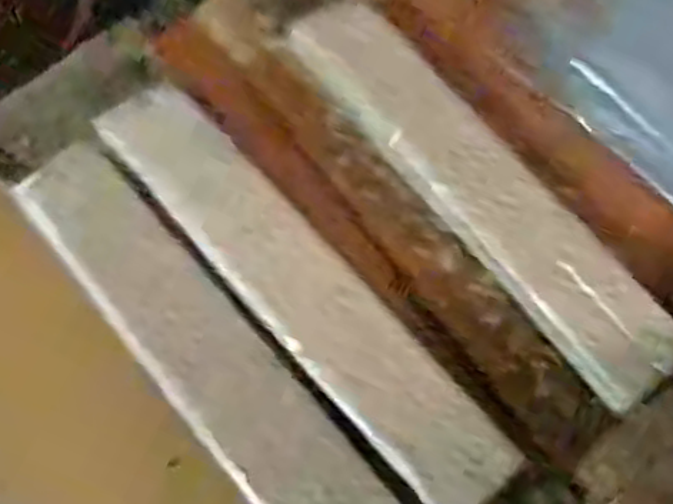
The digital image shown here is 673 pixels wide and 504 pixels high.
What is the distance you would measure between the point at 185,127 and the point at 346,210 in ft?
0.440

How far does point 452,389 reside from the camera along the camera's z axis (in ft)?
1.917

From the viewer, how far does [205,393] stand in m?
0.579

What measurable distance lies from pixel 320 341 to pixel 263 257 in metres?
0.071

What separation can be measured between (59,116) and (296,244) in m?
0.217

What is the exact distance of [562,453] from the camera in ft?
1.986

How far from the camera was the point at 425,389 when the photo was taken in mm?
586

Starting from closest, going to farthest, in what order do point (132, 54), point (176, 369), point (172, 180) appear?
1. point (176, 369)
2. point (172, 180)
3. point (132, 54)

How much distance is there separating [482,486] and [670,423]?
0.471 feet

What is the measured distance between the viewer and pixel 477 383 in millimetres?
633

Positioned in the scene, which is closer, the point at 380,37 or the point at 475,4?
the point at 380,37

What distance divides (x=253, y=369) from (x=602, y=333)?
234 millimetres

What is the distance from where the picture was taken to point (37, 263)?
699mm

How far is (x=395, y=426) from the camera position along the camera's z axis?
0.572 meters

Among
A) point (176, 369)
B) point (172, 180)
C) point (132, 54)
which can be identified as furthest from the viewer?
point (132, 54)

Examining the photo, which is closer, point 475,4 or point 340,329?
point 340,329

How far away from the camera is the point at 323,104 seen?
0.704 metres

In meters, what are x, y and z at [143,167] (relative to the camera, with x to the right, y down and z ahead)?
(-0.133, -0.058, 0.642)

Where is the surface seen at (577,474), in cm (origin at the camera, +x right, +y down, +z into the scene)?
(15.8, 14.6, 59.9)

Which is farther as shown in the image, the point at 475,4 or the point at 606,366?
the point at 475,4

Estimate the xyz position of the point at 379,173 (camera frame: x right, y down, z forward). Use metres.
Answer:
(0.032, -0.058, 0.678)

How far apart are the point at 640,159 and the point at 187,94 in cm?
36.1

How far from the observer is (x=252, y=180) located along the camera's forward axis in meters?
0.670
